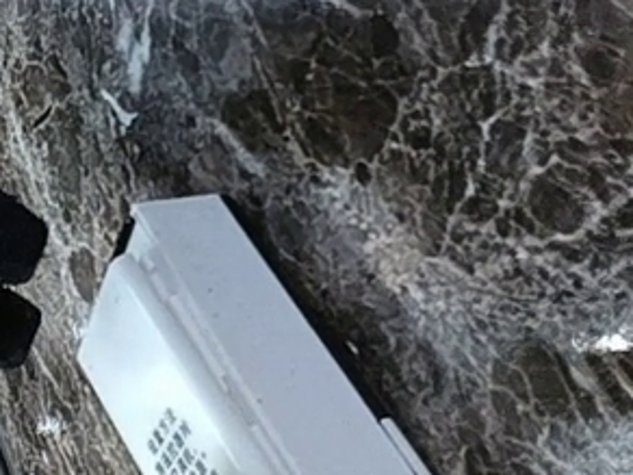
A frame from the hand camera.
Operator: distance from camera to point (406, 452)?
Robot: About 108 millimetres.
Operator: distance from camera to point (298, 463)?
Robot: About 97 millimetres.
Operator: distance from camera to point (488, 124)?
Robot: About 94 millimetres.
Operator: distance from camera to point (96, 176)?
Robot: About 181 millimetres.
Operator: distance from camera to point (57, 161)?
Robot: About 199 millimetres.
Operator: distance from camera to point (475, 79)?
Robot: About 94 millimetres.
